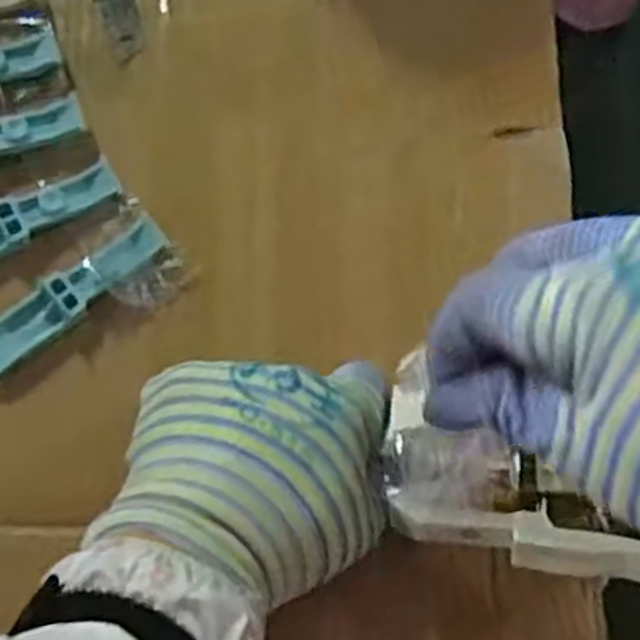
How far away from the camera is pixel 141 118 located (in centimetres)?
45.8

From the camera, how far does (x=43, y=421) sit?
0.417 metres

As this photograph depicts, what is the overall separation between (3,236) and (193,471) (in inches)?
6.35

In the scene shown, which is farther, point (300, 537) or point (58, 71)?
point (58, 71)

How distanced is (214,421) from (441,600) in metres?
0.128

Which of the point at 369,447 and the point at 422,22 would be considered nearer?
the point at 369,447

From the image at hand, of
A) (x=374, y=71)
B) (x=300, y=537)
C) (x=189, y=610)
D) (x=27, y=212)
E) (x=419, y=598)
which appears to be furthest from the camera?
(x=374, y=71)

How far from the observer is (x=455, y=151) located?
18.35 inches

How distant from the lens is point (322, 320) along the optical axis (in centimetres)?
43.8

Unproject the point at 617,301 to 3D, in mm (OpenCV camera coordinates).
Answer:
(80, -4, 263)

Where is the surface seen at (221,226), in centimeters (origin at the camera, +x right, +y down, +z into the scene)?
(-4.6, -4.3, 44.4)

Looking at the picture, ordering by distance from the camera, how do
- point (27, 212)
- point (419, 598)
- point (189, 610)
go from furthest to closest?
1. point (27, 212)
2. point (419, 598)
3. point (189, 610)

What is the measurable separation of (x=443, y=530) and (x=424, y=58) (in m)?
0.245

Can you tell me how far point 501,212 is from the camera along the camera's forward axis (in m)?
0.460

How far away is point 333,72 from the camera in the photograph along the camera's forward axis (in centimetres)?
47.7

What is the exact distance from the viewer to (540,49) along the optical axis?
48.4cm

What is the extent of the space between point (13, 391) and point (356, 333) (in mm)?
156

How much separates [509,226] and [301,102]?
0.115 meters

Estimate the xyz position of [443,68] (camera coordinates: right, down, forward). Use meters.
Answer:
(0.060, -0.122, 0.482)

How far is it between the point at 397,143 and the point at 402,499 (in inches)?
7.41

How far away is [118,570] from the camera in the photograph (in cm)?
29.7

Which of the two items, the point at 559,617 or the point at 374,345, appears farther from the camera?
the point at 374,345

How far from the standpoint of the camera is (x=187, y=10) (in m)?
0.484
